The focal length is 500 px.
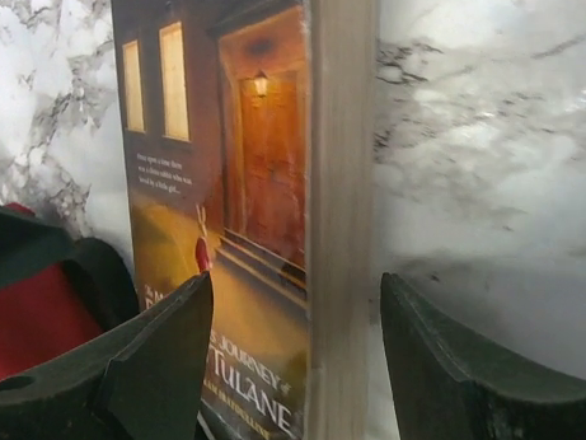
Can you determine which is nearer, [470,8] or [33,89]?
[470,8]

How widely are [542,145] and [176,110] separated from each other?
0.124 m

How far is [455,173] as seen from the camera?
0.423 ft

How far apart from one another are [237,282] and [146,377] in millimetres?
75

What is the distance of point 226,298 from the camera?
17.5 centimetres

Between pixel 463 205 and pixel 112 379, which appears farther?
pixel 463 205

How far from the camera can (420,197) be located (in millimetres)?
138

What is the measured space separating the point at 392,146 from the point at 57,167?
253 mm

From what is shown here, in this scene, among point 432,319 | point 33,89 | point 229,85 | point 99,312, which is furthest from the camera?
point 33,89

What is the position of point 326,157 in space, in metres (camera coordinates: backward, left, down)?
(-0.133, -0.009, -0.017)

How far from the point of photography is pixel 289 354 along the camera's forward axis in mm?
151

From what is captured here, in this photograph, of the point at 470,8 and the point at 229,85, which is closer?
the point at 470,8

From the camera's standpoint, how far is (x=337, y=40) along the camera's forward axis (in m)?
0.128

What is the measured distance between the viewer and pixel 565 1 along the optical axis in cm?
10.3

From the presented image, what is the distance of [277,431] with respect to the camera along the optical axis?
6.38 inches

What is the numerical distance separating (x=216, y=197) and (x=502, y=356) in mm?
111

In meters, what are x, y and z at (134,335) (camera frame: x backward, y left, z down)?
(-0.101, 0.032, 0.023)

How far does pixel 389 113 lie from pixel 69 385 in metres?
0.105

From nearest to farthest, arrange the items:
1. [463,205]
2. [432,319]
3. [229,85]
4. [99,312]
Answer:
1. [432,319]
2. [463,205]
3. [229,85]
4. [99,312]

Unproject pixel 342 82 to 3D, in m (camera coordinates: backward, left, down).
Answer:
(-0.132, -0.013, -0.037)

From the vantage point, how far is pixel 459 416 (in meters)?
0.067

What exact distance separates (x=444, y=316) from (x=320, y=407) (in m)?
0.061

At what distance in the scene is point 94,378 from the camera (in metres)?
0.078
